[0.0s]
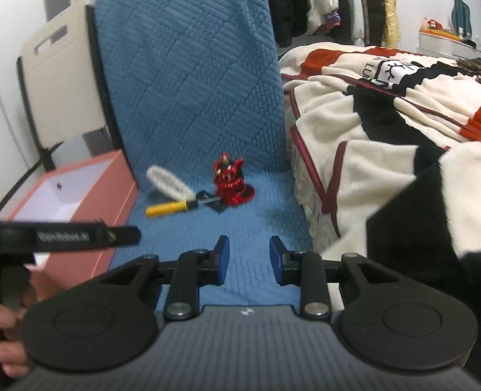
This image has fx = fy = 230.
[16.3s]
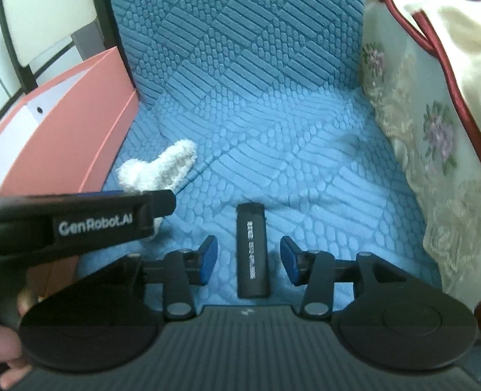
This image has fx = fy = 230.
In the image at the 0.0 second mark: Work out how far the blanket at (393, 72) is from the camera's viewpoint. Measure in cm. 30.0 cm
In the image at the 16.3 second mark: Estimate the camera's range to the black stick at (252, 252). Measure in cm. 15.5 cm
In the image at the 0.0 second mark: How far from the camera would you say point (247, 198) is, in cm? 45.1 cm
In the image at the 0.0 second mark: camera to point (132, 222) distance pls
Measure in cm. 45.2 cm
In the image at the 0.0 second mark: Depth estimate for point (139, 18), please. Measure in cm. 33.2 cm
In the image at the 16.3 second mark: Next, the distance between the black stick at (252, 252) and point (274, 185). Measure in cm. 8.8 cm
